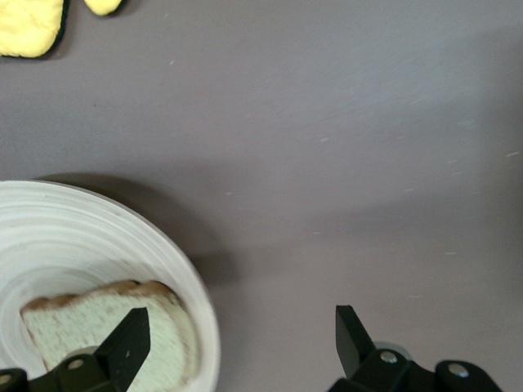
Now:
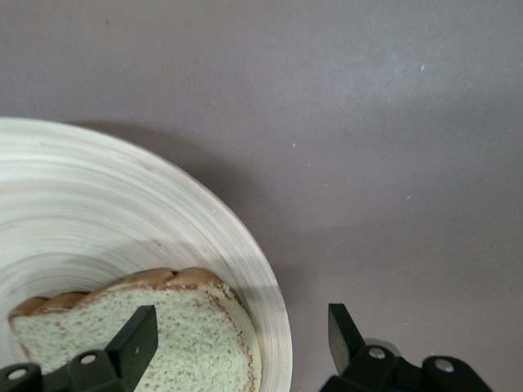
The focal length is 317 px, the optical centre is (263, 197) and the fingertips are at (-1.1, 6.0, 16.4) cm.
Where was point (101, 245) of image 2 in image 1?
[87, 262]
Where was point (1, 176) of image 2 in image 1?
[18, 215]
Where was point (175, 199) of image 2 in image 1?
[136, 234]
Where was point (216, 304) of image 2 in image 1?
[163, 308]
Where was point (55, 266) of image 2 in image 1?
[54, 276]
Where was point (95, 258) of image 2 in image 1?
[82, 271]
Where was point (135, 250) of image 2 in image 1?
[110, 266]
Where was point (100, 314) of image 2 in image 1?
[84, 312]
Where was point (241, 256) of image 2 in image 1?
[180, 273]
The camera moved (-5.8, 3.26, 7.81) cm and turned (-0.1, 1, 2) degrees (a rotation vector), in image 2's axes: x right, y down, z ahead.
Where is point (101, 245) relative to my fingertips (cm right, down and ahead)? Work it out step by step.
Same point in image 1: (87, 262)
Lens distortion: small
Without the rotation = (87, 262) rotated by (0.1, -1, -2) degrees = (82, 268)
Disparity in y = 268 - 245 = 23 px
Pixels from centre = 268 - 197 = 71 px
Depth = (focal length * move down - pixels from centre * move ahead) / disparity = (317 * 3.26 - 71 * 7.81) / 23 = (1033.42 - 554.51) / 23 = 478.91 / 23 = 20.8 cm
Right of the camera = (x - centre x) * depth / focal length = (101 - 263) * 20.8 / 317 = -10.6 cm
Down from the camera = (y - centre y) * depth / focal length = (245 - 197) * 20.8 / 317 = 3.1 cm
Offset = (right, down, depth) - fingertips = (-10.6, 3.1, 20.8) - (-1.1, 6.0, 16.4) = (-9.5, -2.9, 4.4) cm
Is that point where the fingertips would close? no
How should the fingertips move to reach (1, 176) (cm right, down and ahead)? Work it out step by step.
Same point in image 1: (18, 215)
Lens distortion: small
Without the rotation = (18, 215) rotated by (0.1, -1, -2) degrees = (10, 223)
Disparity in y = 223 - 176 = 47 px
Pixels from centre = 223 - 197 = 26 px
Depth = (focal length * move down - pixels from centre * move ahead) / disparity = (317 * 3.26 - 26 * 7.81) / 47 = (1033.42 - 203.06) / 47 = 830.36 / 47 = 17.7 cm
Right of the camera ~ -14.8 cm
Down from the camera ~ -1.2 cm
Offset = (right, down, depth) - fingertips = (-14.8, -1.2, 17.7) - (-1.1, 6.0, 16.4) = (-13.7, -7.2, 1.3) cm
Is that point where the fingertips would close? no
